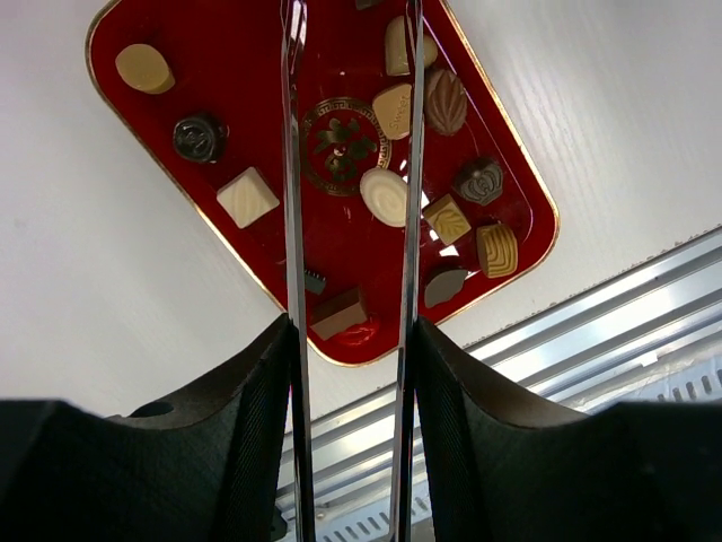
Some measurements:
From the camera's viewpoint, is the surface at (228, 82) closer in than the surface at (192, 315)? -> Yes
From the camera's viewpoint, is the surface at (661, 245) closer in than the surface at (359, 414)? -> Yes
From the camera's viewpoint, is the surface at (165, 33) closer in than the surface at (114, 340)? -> Yes
